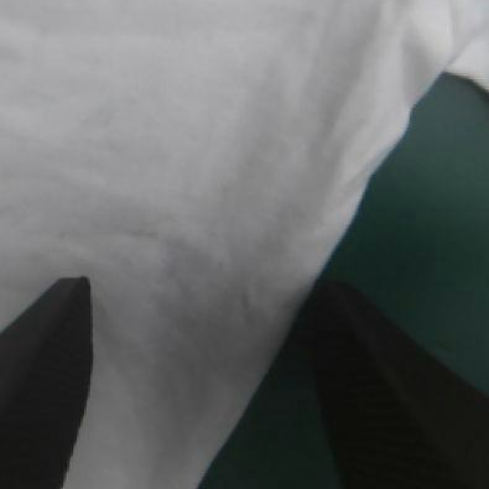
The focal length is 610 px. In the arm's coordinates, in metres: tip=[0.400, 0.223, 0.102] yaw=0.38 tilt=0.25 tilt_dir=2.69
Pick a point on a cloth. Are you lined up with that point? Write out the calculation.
Cloth: at (141, 93)
Where the gripper would land: (213, 296)
Offset right in the image ~ -0.018 m
Offset up in the image ~ 0.045 m
Image right, in the arm's axes = (cos(yaw), sin(yaw)) = (cos(0.38), sin(0.38)) = (0.929, 0.371)
Image up, in the arm's axes = (-sin(yaw), cos(yaw)) = (-0.371, 0.929)
Move = offset right * image right + offset up * image up = -0.018 * (0.929, 0.371) + 0.045 * (-0.371, 0.929) = (-0.033, 0.035) m
Target = tip + move = (0.400, 0.223) + (-0.033, 0.035) = (0.367, 0.258) m
Length of the move = sqrt((-0.033)**2 + 0.035**2) = 0.048 m
Lined up (within 0.02 m)? 0.048 >= 0.02, so no
